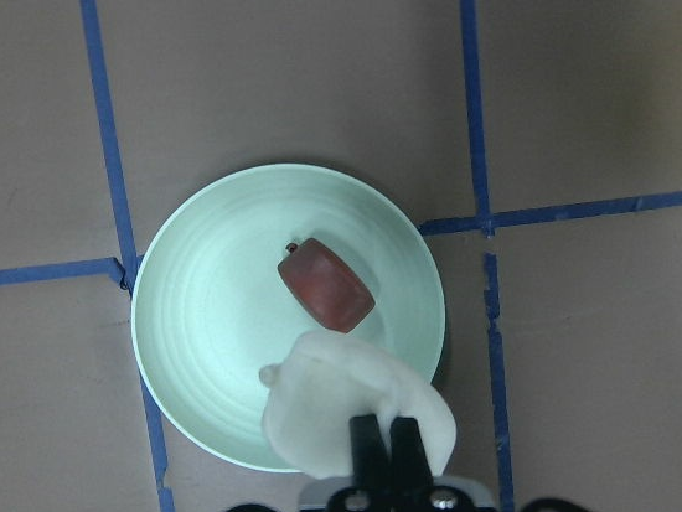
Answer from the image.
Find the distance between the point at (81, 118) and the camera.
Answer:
approx. 37.1 cm
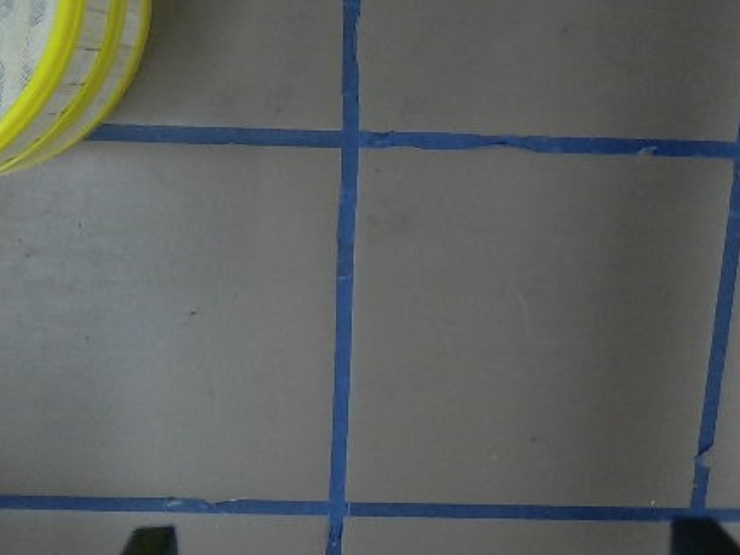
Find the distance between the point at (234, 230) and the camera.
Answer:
approx. 48.8 cm
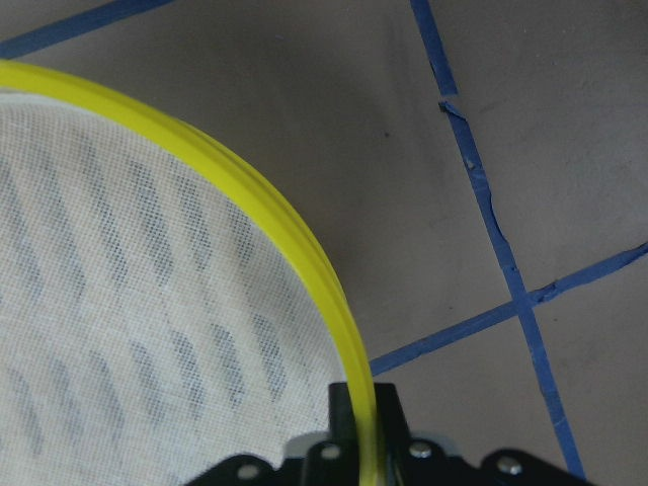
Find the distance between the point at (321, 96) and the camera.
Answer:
approx. 26.4 cm
